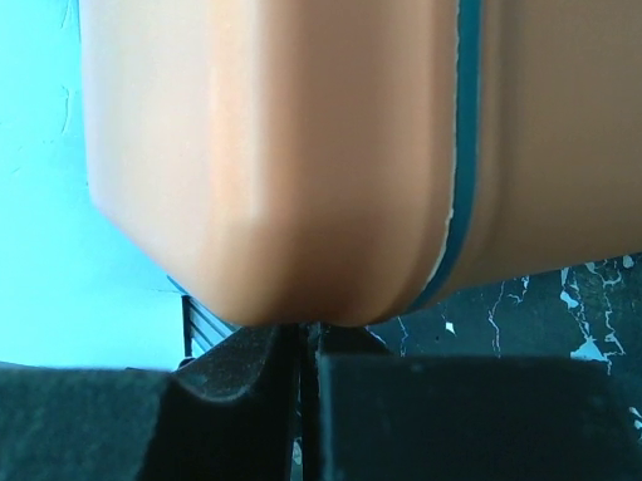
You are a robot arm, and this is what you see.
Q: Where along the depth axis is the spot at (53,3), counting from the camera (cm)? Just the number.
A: 60.0
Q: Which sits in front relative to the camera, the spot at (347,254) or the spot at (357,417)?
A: spot at (357,417)
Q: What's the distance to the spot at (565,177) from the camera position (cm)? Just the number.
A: 7.7
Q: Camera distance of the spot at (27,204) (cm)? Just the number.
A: 62.5
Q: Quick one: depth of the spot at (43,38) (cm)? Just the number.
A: 60.2
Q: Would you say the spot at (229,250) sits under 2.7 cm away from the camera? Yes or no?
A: No.
